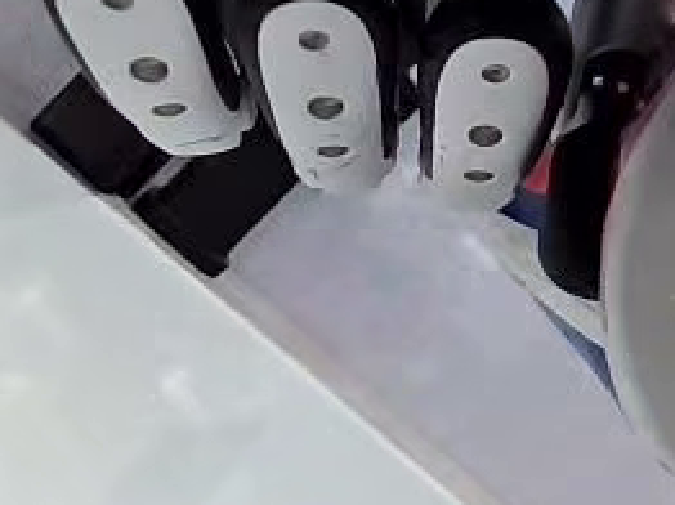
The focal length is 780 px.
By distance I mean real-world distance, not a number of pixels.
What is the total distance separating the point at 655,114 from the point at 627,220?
0.012m

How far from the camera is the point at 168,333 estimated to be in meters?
0.296

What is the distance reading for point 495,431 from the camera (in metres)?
0.466

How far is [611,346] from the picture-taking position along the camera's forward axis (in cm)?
7.6

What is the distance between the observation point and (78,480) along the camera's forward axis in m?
0.300

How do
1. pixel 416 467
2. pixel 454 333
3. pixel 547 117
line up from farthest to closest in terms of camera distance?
pixel 454 333, pixel 416 467, pixel 547 117

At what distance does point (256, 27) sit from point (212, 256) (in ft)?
0.878

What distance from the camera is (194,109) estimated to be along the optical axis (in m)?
0.105

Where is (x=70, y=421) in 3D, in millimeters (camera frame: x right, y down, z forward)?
(-90, 58, 298)

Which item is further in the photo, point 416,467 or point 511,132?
point 416,467

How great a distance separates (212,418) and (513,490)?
0.245 meters

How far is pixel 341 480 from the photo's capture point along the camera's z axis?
1.045ft

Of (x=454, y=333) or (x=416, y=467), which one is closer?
(x=416, y=467)

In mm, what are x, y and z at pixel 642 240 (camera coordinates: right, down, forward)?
(29, -1, 69)

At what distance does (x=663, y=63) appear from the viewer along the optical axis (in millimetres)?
88

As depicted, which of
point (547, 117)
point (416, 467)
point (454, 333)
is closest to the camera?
point (547, 117)

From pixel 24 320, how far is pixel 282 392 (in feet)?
0.294

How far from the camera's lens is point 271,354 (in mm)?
303

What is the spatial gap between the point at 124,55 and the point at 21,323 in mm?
216

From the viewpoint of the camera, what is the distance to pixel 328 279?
434 millimetres

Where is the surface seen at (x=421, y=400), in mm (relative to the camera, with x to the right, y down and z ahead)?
(49, 87, 456)

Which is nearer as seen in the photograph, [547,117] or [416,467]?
[547,117]

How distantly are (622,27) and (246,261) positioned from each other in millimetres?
347
